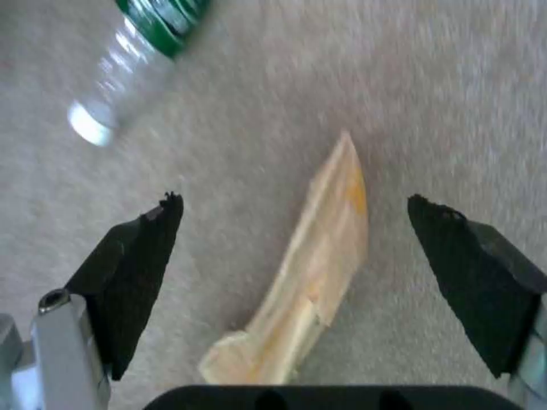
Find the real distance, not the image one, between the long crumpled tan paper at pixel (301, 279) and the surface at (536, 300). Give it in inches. 5.4in
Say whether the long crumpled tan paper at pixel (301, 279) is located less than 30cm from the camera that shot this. Yes
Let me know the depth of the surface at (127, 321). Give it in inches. 3.3in
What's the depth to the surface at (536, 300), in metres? 0.070m
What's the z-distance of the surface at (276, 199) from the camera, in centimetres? 24.4cm
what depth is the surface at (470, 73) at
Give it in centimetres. 20.8cm
